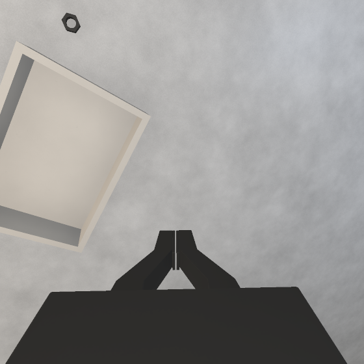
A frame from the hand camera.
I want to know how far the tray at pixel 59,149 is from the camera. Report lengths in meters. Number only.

0.244

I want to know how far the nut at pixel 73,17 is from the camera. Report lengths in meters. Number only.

0.205

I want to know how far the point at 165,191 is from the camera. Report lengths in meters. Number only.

0.299

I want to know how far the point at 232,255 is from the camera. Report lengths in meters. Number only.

0.375

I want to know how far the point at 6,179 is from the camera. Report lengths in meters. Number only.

0.240

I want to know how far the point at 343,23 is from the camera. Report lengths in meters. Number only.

0.284

